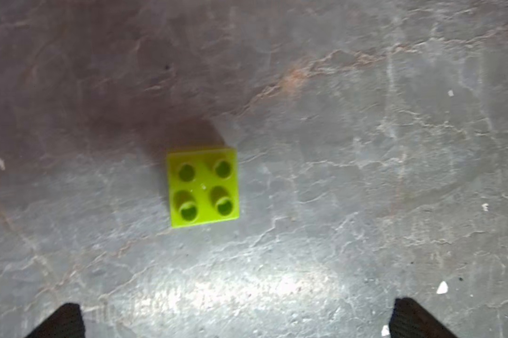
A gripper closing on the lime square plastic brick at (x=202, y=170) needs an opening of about 3 centimeters.
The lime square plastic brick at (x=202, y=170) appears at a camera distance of 14 centimeters.
